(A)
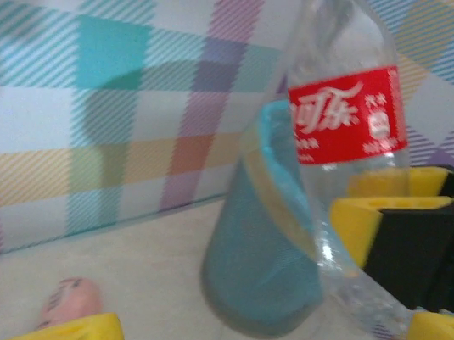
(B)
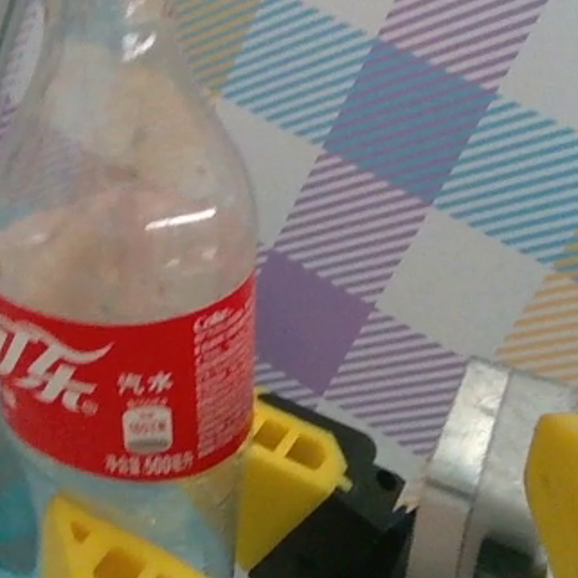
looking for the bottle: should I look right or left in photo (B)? Left
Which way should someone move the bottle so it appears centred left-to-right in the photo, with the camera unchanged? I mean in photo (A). Left
